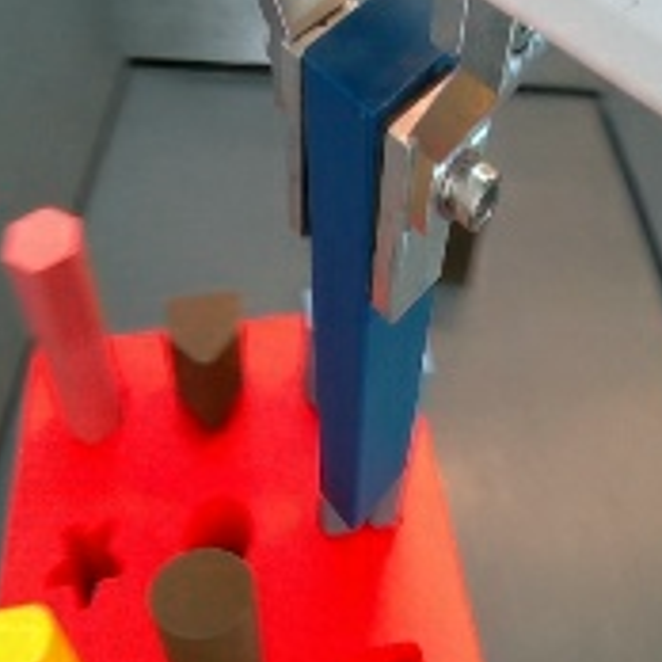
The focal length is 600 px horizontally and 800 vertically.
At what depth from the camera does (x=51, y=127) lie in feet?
1.634

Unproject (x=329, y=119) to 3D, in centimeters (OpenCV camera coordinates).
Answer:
(0.0, -3.3, 12.4)

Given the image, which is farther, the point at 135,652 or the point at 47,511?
the point at 47,511

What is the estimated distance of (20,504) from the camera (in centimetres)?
30.9

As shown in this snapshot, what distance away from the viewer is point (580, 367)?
0.446m

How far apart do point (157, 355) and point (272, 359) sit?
70 mm

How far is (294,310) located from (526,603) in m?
0.225

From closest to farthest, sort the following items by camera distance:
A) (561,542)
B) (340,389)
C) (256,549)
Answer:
(340,389) < (256,549) < (561,542)

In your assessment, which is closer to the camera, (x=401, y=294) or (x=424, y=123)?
(x=424, y=123)

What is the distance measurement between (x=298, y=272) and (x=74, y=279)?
0.231m

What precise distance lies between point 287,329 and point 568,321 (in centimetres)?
23.3

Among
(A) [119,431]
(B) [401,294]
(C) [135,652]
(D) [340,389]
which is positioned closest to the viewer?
(B) [401,294]

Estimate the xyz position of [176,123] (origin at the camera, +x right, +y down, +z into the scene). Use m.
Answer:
(-0.148, -0.150, 0.577)

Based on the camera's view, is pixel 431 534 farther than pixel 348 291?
Yes

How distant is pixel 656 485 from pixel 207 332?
1.002 ft

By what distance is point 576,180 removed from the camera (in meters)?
0.566

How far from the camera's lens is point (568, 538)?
373mm

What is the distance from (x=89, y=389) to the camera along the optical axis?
30.7 centimetres

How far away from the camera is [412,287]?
0.462 feet

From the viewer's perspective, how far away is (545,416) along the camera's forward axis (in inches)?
16.60

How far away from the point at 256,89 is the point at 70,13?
7.13 inches

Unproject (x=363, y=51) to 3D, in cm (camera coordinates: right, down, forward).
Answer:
(0.7, -4.3, 12.3)

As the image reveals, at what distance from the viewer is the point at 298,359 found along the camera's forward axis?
370 millimetres
